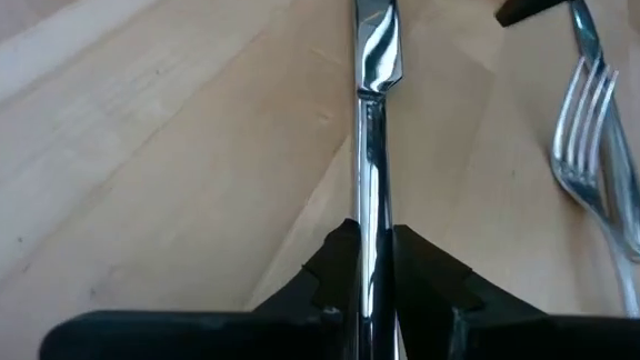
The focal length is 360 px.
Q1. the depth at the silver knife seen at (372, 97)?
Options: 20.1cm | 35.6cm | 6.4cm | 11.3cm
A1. 11.3cm

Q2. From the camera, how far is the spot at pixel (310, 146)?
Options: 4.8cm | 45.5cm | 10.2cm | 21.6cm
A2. 10.2cm

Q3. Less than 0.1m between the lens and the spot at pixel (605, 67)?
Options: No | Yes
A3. No

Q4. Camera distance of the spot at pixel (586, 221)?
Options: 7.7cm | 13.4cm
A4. 13.4cm

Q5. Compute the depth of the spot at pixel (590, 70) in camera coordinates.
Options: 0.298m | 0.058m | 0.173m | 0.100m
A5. 0.173m

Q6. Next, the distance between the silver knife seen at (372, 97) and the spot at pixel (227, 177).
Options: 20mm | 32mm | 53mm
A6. 53mm

